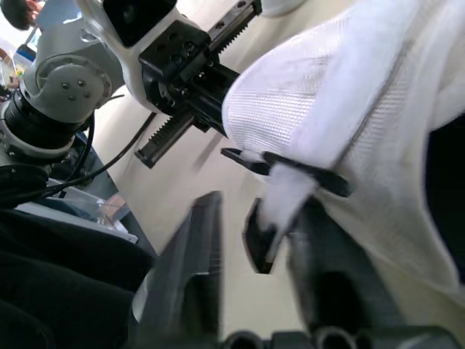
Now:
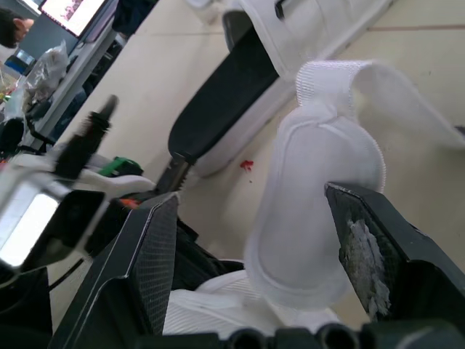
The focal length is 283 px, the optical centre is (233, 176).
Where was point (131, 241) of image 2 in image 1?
on the gripper
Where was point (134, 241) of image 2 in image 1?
on the gripper
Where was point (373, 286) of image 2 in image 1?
on the gripper
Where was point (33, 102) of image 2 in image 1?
hidden
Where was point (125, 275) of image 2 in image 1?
on the gripper
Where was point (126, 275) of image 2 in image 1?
on the gripper
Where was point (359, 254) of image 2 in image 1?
on the gripper
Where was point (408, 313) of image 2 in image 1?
on the gripper
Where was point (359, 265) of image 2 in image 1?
on the gripper
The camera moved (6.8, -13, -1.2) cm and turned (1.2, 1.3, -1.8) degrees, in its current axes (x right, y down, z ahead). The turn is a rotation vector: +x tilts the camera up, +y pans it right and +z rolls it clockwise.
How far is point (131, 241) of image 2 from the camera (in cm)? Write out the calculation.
Same point in image 1: it moves with the camera, so can't triangulate
Estimated depth ≈ 6.8 cm
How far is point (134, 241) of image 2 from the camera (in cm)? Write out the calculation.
Same point in image 1: it moves with the camera, so can't triangulate
Estimated depth ≈ 6.8 cm
